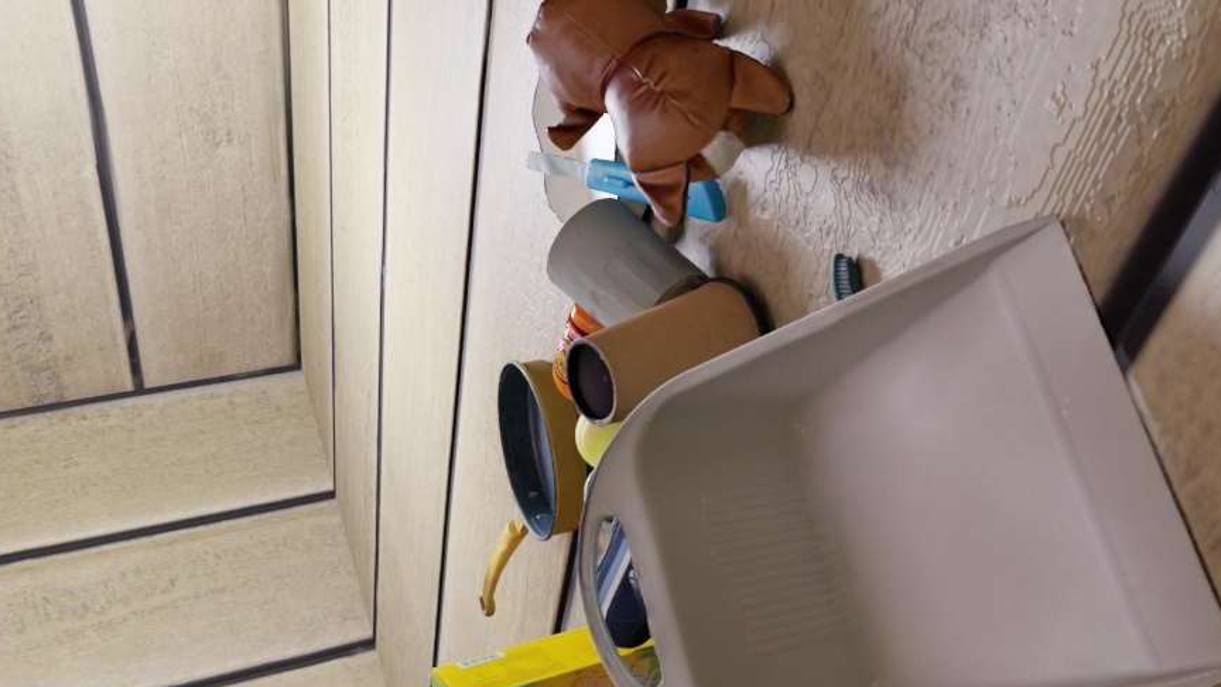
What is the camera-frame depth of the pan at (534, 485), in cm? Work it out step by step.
Opposite edges: (512, 362), (492, 616)
Actual size across the line of sight ≈ 28.5 cm
Size in the image = √((512 − 492)² + (616 − 362)²) = 255 px
Focal length ≈ 1300 px
Depth = focal length × actual size ÷ size in the image = 1300 × 28.5 ÷ 255 = 145.3 cm
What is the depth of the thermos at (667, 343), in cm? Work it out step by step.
Opposite edges: (570, 398), (750, 291)
Actual size across the line of sight ≈ 14.6 cm
Size in the image = √((750 − 570)² + (398 − 291)²) = 209 px
Depth = focal length × actual size ÷ size in the image = 1300 × 14.6 ÷ 209 = 90.8 cm
